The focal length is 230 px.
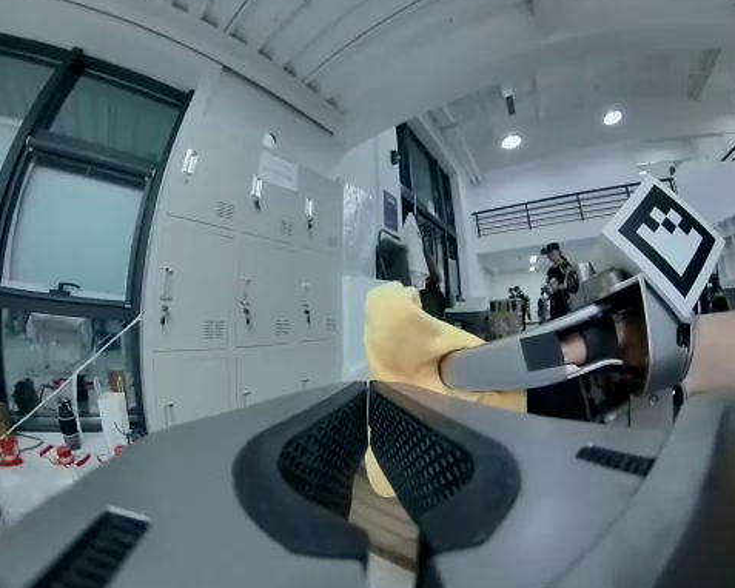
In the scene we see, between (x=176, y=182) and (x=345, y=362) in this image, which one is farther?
(x=345, y=362)

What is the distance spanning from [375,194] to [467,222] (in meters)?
4.53

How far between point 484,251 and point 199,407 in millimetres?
7196

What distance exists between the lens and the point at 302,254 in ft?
3.65

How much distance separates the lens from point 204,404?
728 mm

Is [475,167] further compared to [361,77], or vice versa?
[475,167]

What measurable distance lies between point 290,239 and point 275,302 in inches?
12.09

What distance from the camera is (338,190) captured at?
1.32 meters

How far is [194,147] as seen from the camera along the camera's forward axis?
67.6cm

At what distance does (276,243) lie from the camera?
0.99 meters

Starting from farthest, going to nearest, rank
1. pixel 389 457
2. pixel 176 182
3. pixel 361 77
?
pixel 361 77
pixel 176 182
pixel 389 457

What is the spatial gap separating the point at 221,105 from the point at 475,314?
3167 millimetres

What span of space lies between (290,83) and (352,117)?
2.134ft

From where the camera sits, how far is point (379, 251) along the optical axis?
2.02 meters

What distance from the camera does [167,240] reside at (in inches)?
25.13

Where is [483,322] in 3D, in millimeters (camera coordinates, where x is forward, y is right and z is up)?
(2782, 1451, -379)

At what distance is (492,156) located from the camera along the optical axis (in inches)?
218.88

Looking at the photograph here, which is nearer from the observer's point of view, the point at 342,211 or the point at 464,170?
the point at 342,211

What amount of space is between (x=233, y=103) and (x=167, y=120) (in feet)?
1.81

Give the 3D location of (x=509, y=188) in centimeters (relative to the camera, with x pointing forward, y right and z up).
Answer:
(590.4, 425.9, 307.0)

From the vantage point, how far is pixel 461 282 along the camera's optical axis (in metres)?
5.72

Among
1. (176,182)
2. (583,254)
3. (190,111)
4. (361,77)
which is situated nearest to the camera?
(176,182)

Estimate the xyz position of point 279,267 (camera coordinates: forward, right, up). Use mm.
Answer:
(1010, -396, 118)
